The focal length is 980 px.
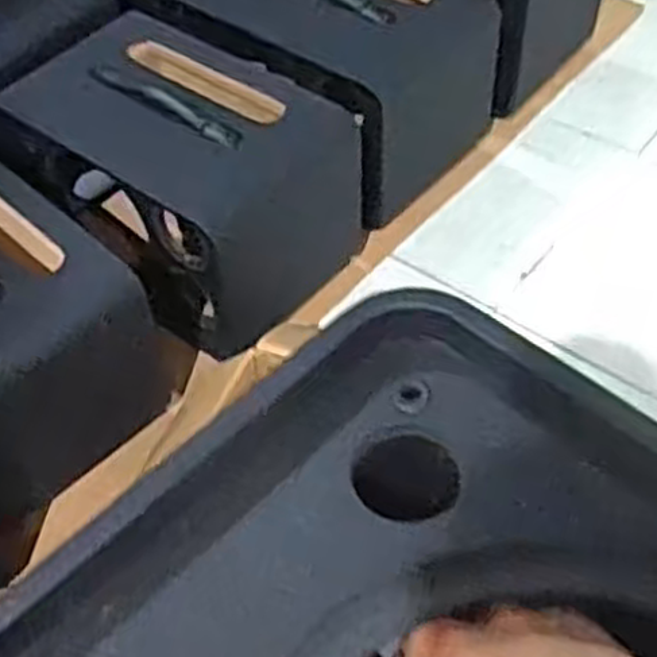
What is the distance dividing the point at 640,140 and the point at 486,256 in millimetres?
338

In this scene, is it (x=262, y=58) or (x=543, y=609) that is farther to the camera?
(x=262, y=58)

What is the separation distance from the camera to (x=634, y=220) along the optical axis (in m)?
1.434

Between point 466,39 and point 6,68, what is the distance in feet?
2.053

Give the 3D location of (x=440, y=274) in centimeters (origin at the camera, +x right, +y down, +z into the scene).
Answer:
(15.2, -7.4, 135.6)

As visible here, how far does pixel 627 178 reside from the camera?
57.74 inches

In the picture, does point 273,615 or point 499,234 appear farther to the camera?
point 499,234

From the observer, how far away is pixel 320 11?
1339mm

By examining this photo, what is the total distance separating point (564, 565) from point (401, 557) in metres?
0.052

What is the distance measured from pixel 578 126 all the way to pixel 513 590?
1317 millimetres

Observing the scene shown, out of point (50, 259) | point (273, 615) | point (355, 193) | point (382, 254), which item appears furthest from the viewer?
point (382, 254)

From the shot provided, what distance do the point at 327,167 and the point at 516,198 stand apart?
1.211 ft

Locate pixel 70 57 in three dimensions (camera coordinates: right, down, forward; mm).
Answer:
(-349, -367, 1304)

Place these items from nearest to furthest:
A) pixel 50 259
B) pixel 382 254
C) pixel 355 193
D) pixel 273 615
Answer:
pixel 273 615, pixel 50 259, pixel 355 193, pixel 382 254

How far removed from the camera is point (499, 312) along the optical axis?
133.6cm

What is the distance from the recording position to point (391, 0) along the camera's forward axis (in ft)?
4.362

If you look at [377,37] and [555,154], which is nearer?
[377,37]

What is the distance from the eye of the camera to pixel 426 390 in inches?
13.69

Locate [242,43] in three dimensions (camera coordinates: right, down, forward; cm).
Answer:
(-11.9, -38.9, 133.5)

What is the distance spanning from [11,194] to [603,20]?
3.539ft

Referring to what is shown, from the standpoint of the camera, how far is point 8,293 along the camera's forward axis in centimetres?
102.2

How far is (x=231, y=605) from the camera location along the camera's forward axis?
1.018 ft

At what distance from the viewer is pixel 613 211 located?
4.735 ft
